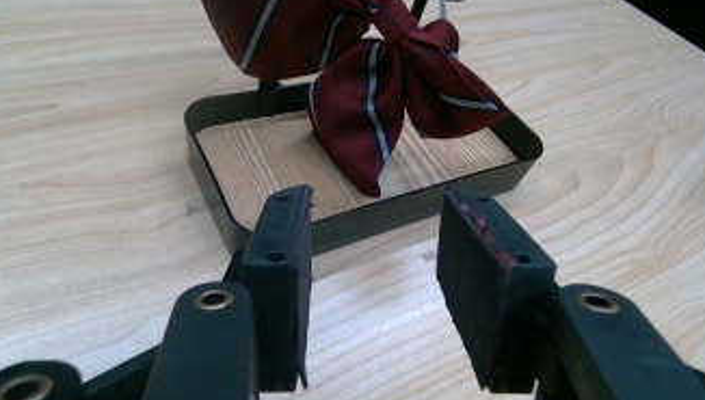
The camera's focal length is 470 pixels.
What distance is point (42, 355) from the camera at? approximately 178 millimeters
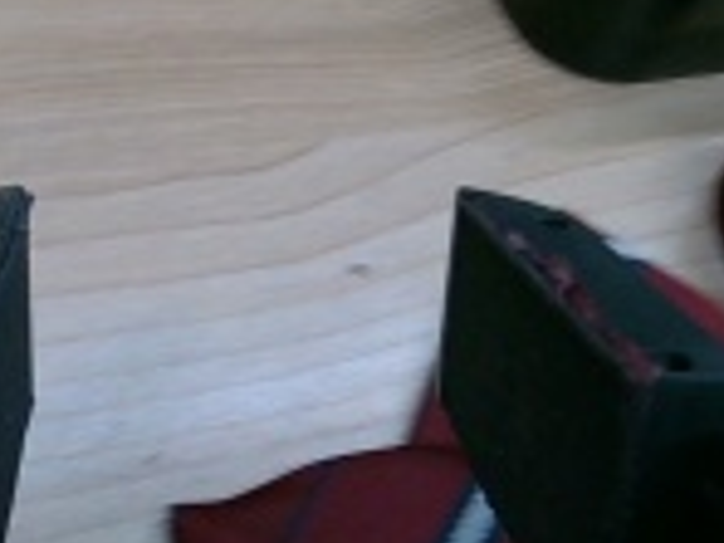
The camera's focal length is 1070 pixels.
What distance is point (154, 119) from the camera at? approximately 180 millimeters
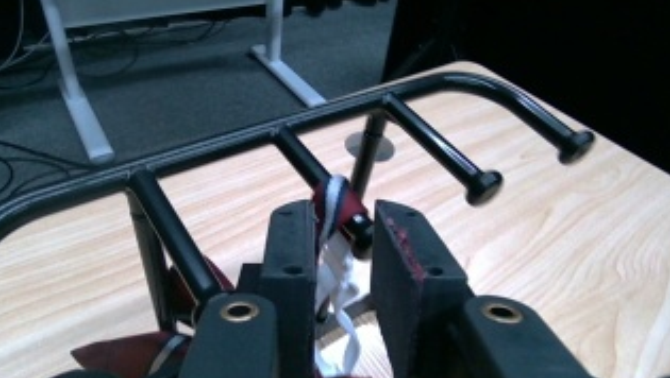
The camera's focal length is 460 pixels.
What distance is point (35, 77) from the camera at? approximately 1576 millimeters
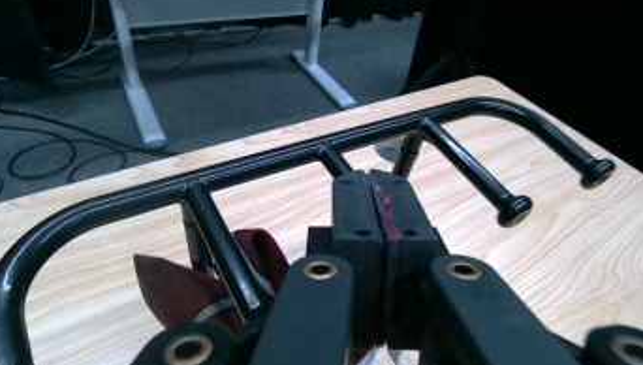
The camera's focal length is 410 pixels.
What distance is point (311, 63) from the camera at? approximately 1756 millimeters
